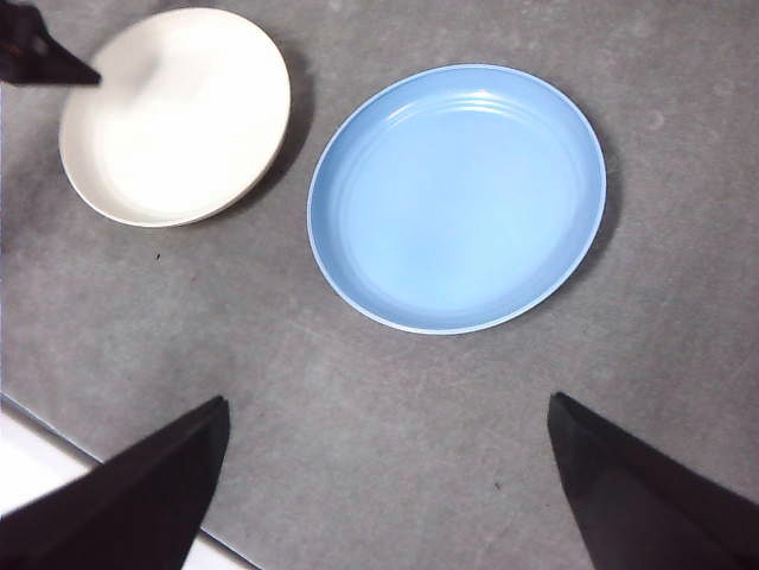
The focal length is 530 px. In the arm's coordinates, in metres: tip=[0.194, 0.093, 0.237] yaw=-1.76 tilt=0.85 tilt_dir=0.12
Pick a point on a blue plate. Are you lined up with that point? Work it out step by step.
Blue plate: at (457, 195)
Spot straight below the gripper: (507, 482)
Offset right in the image ≈ -0.018 m
Offset up in the image ≈ 0.189 m
Image right, in the arm's axes = (cos(yaw), sin(yaw)) = (cos(-1.76), sin(-1.76)) = (-0.188, -0.982)
Image up, in the arm's axes = (-sin(yaw), cos(yaw)) = (0.982, -0.188)
Move = offset right · image right + offset up · image up = -0.018 · (-0.188, -0.982) + 0.189 · (0.982, -0.188) = (0.189, -0.018) m
Target = tip + move = (0.194, 0.093) + (0.189, -0.018) = (0.383, 0.075) m
Length of the move = √(0.189² + (-0.018)²) = 0.190 m
Lined up (within 0.02 m)? 0.190 ≥ 0.02, so no
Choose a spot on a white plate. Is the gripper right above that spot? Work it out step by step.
White plate: at (178, 113)
Spot straight below the gripper: (507, 482)
Offset right in the image ≈ -0.260 m
Offset up in the image ≈ 0.311 m
Image right, in the arm's axes = (cos(yaw), sin(yaw)) = (cos(-1.76), sin(-1.76)) = (-0.188, -0.982)
Image up, in the arm's axes = (-sin(yaw), cos(yaw)) = (0.982, -0.188)
Move = offset right · image right + offset up · image up = -0.260 · (-0.188, -0.982) + 0.311 · (0.982, -0.188) = (0.354, 0.197) m
Target = tip + move = (0.194, 0.093) + (0.354, 0.197) = (0.548, 0.290) m
Length of the move = √(0.354² + 0.197²) = 0.405 m
Lined up (within 0.02 m)? 0.405 ≥ 0.02, so no
